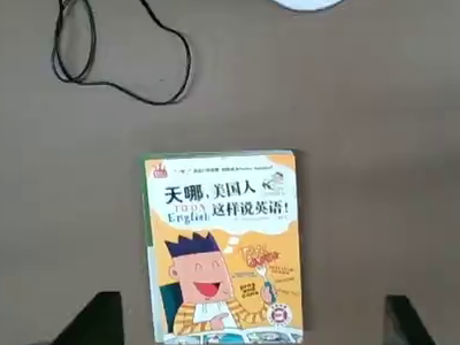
Can you estimate how wide the orange-yellow book actually is?
Approximately 18.8 centimetres.
